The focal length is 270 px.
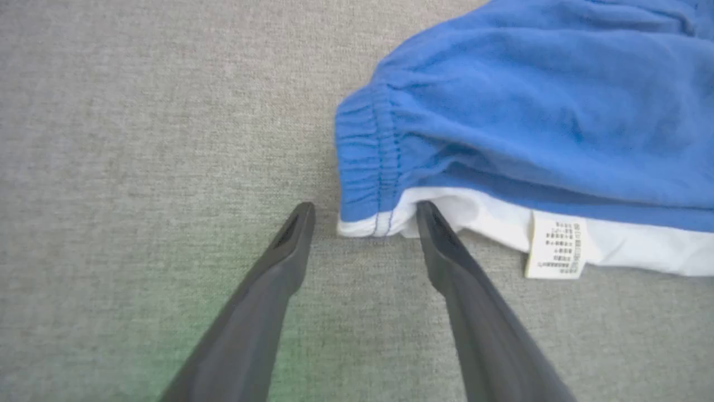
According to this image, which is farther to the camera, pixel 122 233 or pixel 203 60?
pixel 203 60

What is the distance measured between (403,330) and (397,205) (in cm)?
4.5

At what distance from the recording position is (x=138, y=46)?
4.59 inches

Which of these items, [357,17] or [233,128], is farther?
[357,17]

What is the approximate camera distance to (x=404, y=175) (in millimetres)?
97

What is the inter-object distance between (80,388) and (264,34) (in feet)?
0.488

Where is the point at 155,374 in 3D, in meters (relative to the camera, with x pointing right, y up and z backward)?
(-0.061, -0.057, -0.082)

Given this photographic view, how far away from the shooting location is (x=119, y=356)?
0.081 metres

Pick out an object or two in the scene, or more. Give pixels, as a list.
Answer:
- band [368,226]

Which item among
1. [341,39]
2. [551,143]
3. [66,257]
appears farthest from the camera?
[341,39]

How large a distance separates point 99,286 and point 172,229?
0.028 m

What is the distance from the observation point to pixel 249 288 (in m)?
0.072

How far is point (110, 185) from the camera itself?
96mm

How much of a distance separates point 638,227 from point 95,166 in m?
0.226

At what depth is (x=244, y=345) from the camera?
0.200ft

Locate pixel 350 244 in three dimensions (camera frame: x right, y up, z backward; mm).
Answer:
(-1, -20, -102)

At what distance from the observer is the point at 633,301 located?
115mm

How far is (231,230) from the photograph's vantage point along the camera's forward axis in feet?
0.319
